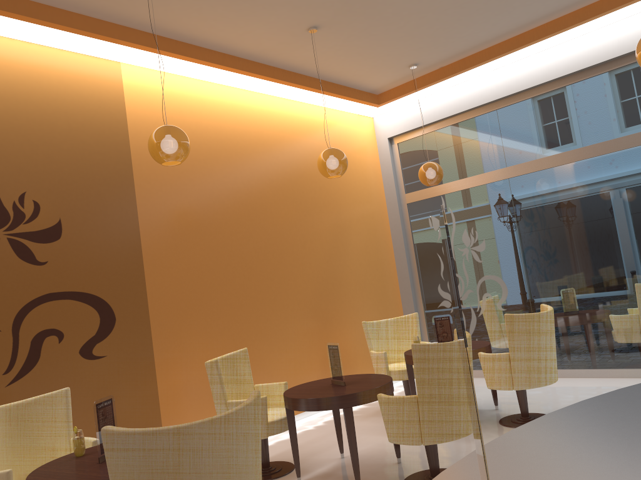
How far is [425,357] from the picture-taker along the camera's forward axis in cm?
359

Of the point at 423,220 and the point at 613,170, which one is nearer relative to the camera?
the point at 613,170

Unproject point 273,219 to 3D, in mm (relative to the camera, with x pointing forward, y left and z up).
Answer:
(6461, 543, 237)

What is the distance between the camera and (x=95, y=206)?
4.91m

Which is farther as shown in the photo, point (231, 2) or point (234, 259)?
point (234, 259)

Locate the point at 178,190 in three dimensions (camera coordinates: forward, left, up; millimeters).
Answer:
(5564, 1427, 499)

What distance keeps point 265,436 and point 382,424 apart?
170cm

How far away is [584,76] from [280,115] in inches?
140

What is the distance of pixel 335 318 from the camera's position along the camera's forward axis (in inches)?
274

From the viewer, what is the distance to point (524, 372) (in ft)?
15.7

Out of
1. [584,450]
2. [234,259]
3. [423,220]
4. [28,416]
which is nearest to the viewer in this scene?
[584,450]

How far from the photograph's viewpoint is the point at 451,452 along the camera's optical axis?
14.7 feet

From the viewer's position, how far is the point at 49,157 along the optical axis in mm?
4684

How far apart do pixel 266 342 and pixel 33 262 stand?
8.35 feet

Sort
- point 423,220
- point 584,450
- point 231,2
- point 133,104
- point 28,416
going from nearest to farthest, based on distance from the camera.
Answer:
point 584,450 → point 28,416 → point 231,2 → point 133,104 → point 423,220

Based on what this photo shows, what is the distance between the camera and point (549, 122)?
262 inches

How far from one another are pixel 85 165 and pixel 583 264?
17.8 ft

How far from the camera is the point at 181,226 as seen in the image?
5.52 m

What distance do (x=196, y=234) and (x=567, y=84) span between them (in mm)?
4577

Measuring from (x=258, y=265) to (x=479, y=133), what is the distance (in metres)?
3.40

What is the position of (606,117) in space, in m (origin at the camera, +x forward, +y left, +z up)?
(6.22, -3.20, 1.38)

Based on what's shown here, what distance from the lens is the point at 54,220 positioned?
4628 millimetres

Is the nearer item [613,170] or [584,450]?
[584,450]
